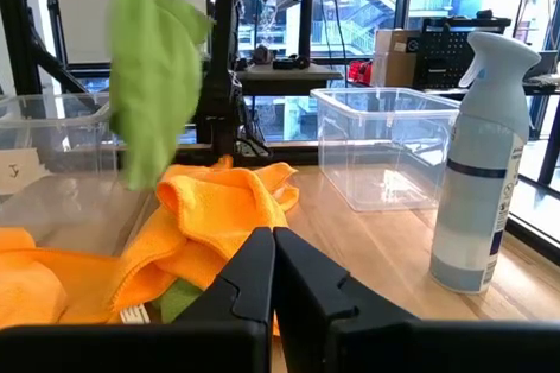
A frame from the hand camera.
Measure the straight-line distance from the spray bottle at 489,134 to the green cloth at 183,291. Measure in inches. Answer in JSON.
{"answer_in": 11.6}

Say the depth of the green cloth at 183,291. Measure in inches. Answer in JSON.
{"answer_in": 12.7}

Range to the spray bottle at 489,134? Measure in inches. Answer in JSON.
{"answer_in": 13.0}

